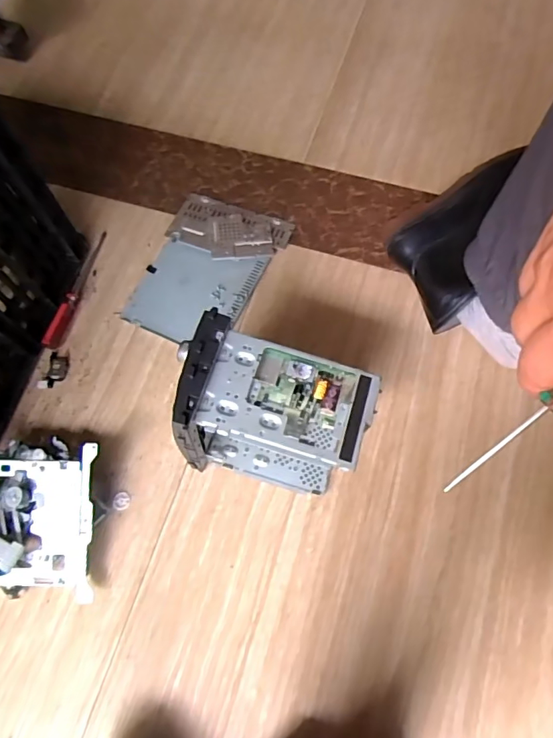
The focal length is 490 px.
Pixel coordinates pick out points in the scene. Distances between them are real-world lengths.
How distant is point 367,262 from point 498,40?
21.15 inches

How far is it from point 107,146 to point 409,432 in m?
0.67

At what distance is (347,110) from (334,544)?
0.68 m

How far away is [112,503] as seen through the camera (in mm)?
614

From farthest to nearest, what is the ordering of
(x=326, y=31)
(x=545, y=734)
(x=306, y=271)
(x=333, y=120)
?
(x=326, y=31), (x=333, y=120), (x=306, y=271), (x=545, y=734)

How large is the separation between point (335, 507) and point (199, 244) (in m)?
0.42

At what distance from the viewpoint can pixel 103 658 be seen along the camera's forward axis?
558mm

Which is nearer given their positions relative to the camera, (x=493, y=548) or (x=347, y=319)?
(x=493, y=548)

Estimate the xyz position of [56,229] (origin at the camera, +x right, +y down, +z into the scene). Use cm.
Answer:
(-29.7, -18.9, 66.0)

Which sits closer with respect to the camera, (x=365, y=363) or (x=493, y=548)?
(x=493, y=548)

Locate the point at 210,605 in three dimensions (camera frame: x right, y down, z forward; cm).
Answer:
(-7.6, 27.4, 56.7)

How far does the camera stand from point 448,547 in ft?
1.88

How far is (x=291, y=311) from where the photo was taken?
2.278 ft

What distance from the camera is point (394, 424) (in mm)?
630

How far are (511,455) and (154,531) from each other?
45.6 centimetres

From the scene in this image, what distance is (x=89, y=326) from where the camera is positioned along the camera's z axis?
70.3 centimetres

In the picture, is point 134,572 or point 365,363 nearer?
point 134,572

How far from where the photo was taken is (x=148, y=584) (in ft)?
1.89

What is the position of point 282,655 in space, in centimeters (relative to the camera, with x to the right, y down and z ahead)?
(0.6, 32.2, 54.9)

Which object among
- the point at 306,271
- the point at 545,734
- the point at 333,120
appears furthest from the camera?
the point at 333,120

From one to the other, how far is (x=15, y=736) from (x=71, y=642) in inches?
4.18

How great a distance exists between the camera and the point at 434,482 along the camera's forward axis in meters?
0.60

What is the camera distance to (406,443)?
2.035 ft
